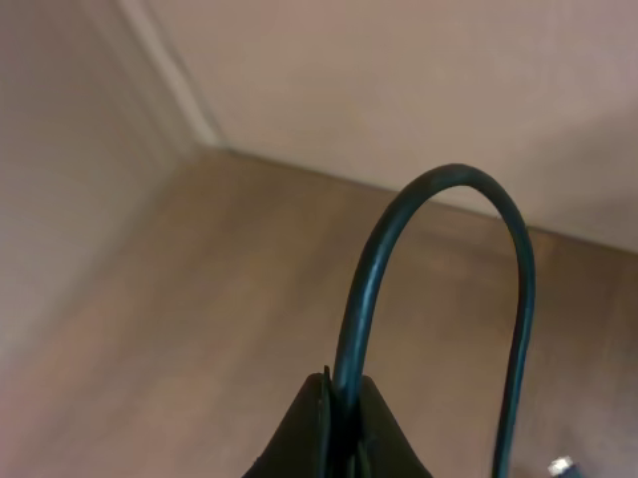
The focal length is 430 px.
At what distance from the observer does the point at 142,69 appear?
0.411 meters

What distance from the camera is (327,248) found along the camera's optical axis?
40.0 centimetres

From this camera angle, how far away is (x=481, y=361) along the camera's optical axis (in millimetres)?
305

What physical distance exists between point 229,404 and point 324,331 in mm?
93

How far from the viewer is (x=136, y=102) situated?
1.385 ft

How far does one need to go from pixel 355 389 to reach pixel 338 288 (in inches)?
11.62

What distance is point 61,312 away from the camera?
0.424 meters

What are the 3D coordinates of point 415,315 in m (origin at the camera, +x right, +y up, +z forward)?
(0.077, -0.061, 0.339)

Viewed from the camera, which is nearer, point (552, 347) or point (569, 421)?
point (569, 421)

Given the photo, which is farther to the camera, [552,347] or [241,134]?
[241,134]

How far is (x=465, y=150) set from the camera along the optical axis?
0.318 meters

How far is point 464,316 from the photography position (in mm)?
327

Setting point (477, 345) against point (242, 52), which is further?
point (242, 52)

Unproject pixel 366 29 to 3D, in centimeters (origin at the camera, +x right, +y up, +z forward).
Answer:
(3.1, 13.4, 27.4)

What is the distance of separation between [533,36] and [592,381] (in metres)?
0.222

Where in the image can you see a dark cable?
[453, 173]

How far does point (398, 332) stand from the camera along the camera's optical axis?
1.099 ft
